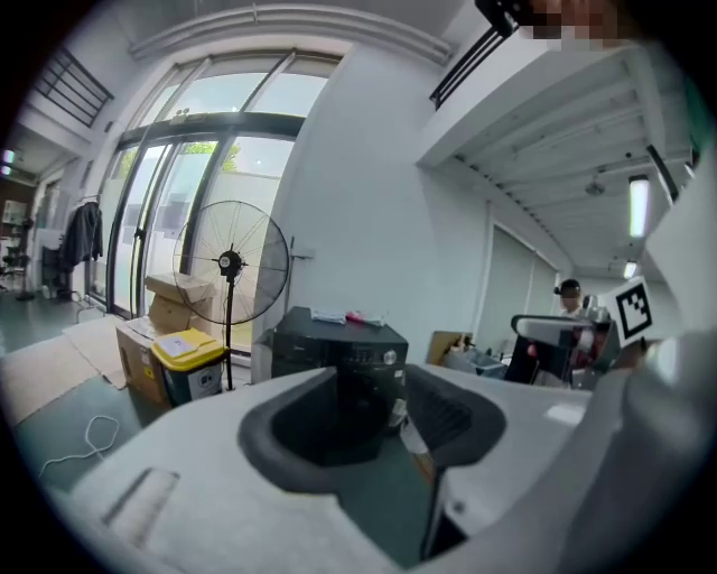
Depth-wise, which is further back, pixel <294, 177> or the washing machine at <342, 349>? When pixel <294, 177> and the washing machine at <342, 349> are compared by camera distance, the farther is pixel <294, 177>.
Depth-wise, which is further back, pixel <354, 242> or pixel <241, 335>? When pixel <354, 242> and pixel <241, 335> are compared by camera distance, the farther is pixel <241, 335>.
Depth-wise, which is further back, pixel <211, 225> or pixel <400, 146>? When pixel <211, 225> and pixel <400, 146> are compared by camera distance, the farther is pixel <400, 146>.
